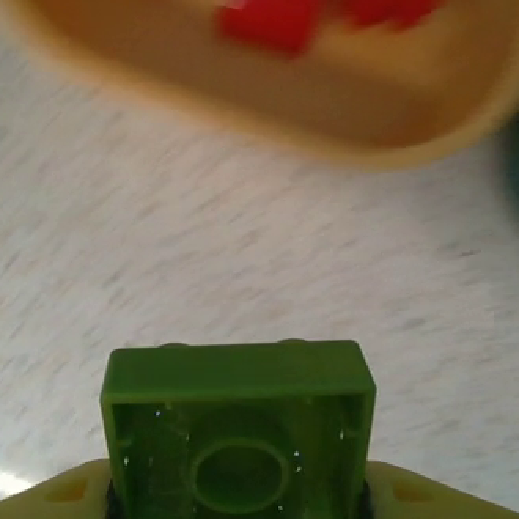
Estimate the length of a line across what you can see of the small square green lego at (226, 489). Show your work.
Actual size: about 3.1 cm
Edges: (117, 489), (360, 489)
Apparent size = 360 - 117 = 243 px
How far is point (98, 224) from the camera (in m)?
0.23
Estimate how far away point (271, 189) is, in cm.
23.2
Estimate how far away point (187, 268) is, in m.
0.23
